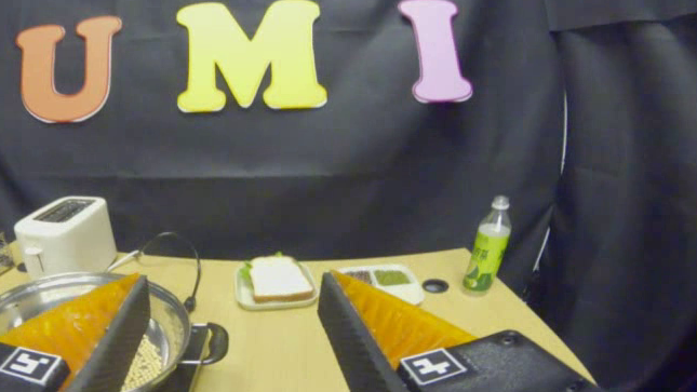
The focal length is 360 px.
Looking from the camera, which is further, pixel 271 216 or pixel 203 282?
pixel 271 216

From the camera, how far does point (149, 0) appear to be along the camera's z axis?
63.5 cm

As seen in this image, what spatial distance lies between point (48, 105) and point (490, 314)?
1132mm

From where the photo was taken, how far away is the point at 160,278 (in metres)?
0.604

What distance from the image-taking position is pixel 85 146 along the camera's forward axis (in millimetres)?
678

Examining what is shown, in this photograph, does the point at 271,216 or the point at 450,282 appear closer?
the point at 450,282

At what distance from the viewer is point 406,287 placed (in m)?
0.647

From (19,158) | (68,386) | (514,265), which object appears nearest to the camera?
(68,386)

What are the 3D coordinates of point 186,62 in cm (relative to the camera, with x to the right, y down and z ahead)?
(-37.5, -36.5, 70.7)

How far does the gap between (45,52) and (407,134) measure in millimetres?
976

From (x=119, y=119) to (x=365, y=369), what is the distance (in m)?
0.856

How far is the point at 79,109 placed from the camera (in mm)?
647

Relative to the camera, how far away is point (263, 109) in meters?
0.776

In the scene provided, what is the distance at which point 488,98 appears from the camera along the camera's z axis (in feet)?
2.836

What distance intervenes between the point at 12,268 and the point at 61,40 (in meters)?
0.671

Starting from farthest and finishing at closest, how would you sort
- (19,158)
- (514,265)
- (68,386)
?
(514,265)
(19,158)
(68,386)

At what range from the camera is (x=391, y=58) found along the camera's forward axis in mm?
797

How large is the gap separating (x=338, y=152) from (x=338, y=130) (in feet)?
0.201

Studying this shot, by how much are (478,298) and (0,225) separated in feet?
4.005

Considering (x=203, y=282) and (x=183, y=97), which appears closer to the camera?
(x=203, y=282)

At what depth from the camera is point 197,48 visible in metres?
0.705

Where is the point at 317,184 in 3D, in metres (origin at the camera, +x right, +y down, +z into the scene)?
(-0.076, -0.032, 0.843)

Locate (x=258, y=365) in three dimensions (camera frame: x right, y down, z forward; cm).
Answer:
(-10.3, 27.9, 43.5)
